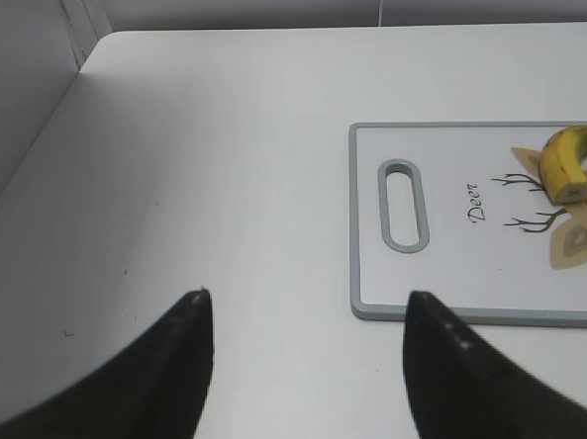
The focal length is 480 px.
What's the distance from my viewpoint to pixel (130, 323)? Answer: 39.6 cm
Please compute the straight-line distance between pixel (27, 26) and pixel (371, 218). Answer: 42.6 cm
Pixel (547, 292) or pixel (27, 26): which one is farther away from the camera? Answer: pixel (27, 26)
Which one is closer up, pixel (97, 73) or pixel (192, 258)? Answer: pixel (192, 258)
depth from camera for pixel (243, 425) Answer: 34.0 cm
